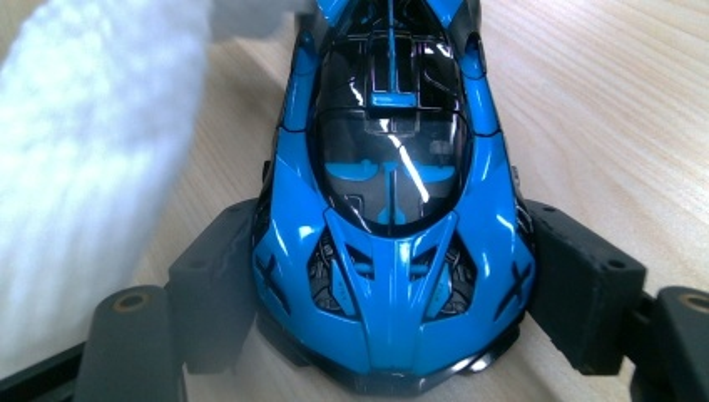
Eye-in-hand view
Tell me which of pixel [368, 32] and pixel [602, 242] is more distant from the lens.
pixel [368, 32]

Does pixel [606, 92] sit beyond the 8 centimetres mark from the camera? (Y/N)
Y

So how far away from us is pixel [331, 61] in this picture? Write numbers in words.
nine centimetres

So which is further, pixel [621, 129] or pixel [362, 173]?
pixel [621, 129]

